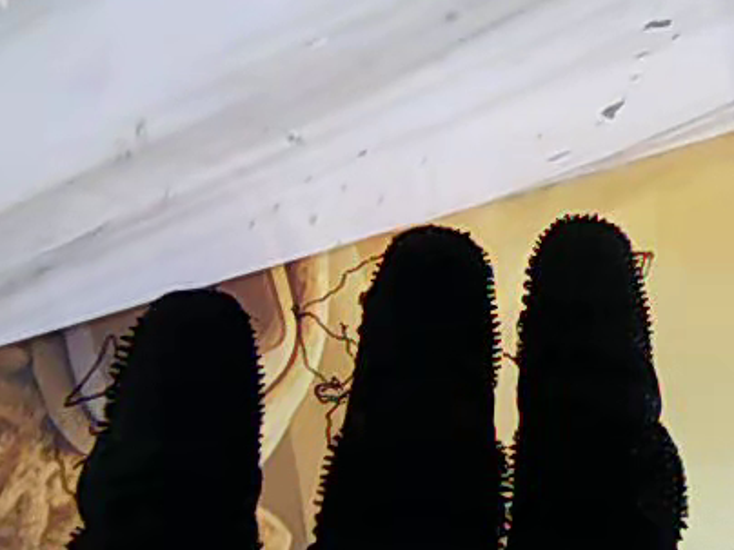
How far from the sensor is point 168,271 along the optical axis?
45.7 centimetres

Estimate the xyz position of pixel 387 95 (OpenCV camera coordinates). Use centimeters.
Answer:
(0.8, -5.6, 31.2)

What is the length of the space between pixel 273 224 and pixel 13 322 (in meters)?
0.122

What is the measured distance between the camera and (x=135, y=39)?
0.764ft

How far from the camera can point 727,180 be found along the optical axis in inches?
20.73

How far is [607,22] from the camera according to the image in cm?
30.1

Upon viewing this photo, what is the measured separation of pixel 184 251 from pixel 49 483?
0.132 metres

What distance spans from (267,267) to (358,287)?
4.5cm

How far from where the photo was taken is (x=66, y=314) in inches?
18.73

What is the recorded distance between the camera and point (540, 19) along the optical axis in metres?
0.283

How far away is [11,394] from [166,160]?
22.5cm

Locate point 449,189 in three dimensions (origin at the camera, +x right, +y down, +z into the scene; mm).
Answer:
(40, -40, 462)

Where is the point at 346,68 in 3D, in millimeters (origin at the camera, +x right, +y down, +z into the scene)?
(-4, -58, 282)

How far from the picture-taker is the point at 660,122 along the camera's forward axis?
0.455 meters

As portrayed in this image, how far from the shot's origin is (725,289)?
1.652ft

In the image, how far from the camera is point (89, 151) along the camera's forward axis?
29.4 centimetres
